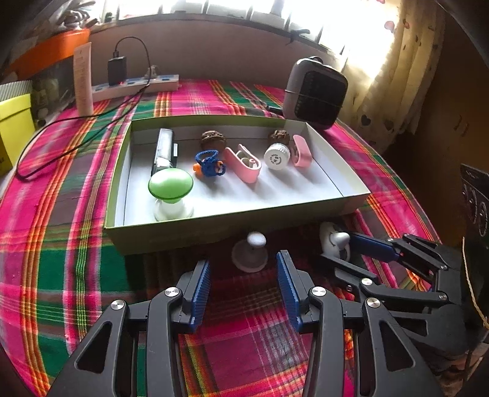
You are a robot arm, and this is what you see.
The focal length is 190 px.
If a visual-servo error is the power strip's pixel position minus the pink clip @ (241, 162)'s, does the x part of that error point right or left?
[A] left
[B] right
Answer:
A
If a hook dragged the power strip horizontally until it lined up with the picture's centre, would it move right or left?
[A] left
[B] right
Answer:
B
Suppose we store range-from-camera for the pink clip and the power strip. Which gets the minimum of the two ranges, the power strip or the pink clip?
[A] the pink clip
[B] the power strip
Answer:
A
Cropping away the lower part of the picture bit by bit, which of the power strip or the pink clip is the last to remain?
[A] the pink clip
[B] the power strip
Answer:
B
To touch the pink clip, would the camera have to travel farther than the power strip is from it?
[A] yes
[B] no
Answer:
B
